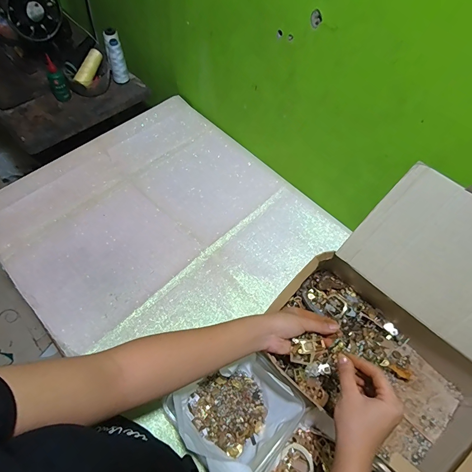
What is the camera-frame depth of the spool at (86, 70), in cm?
84.8
